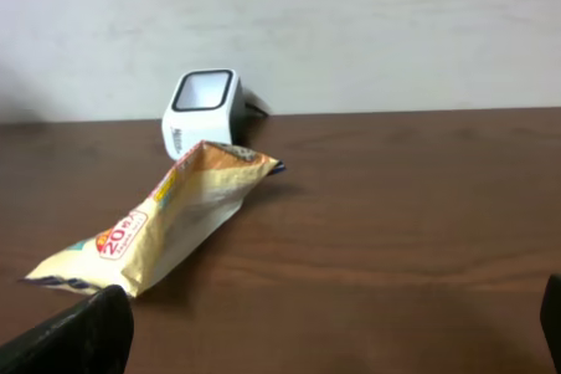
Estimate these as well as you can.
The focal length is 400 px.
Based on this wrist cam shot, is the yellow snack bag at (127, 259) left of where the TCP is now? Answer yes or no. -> Yes.
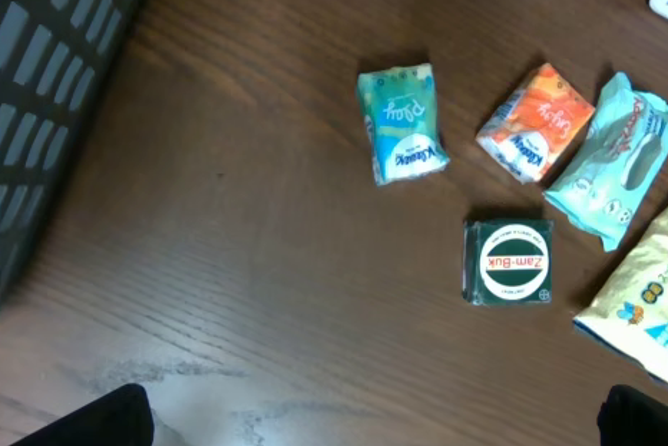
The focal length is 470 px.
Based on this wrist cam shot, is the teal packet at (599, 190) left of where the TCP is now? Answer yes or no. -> No.
